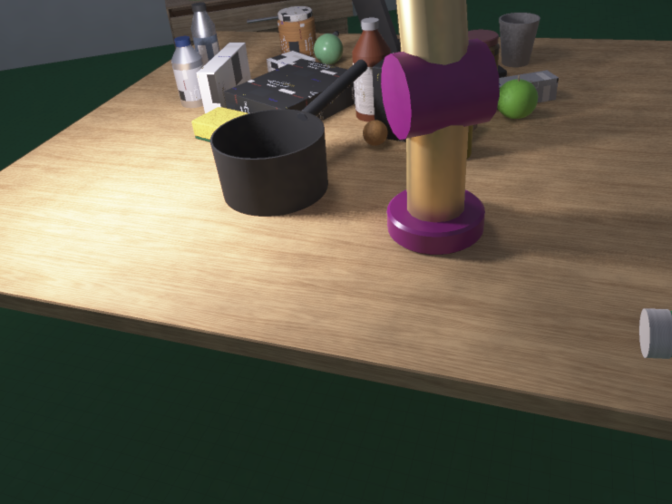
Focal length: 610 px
depth from camera for the box seen at (223, 74)
In m, please. Number only.
Answer: 1.178
Estimate the camera's range to the cup seen at (517, 38). In m, please. Number only.
Answer: 1.250
Could you check which is nearer to the camera, the pot seen at (274, 138) or the ball seen at (328, 49)?
Answer: pot
Is point (398, 121) nearer than 2 m to the camera or not? Yes or no?
Answer: Yes.
Point (359, 499) — depth? In m, please. Number only.
Answer: 1.245
